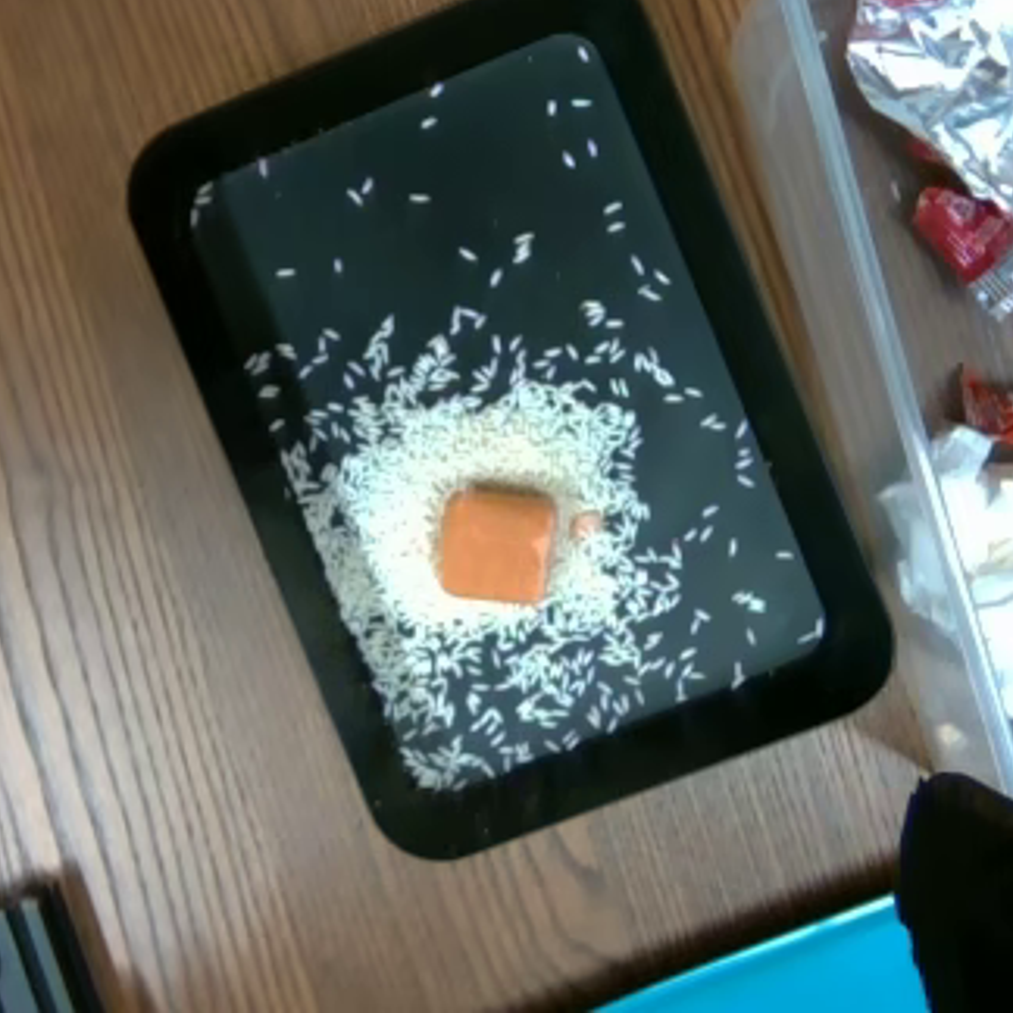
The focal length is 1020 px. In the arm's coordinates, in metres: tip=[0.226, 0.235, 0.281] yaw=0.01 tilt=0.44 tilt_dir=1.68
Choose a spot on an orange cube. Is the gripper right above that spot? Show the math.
Orange cube: pixel (498, 523)
Where the gripper would land: (451, 537)
Error right in the image ≈ 0.016 m
Error up in the image ≈ 0.006 m
Image right, in the arm's axes = (cos(yaw), sin(yaw)) = (cos(0.01), sin(0.01)) = (1.000, 0.010)
Image up, in the arm's axes = (-sin(yaw), cos(yaw)) = (-0.010, 1.000)
Move = error right × image right + error up × image up = 0.016 × (1.000, 0.010) + 0.006 × (-0.010, 1.000) = (0.016, 0.006) m
Target = tip + move = (0.226, 0.235) + (0.016, 0.006) = (0.242, 0.241) m
Distance to move = √(0.016² + 0.006²) = 0.017 m
Lined up (within 0.02 m)? 0.017 < 0.02, so yes
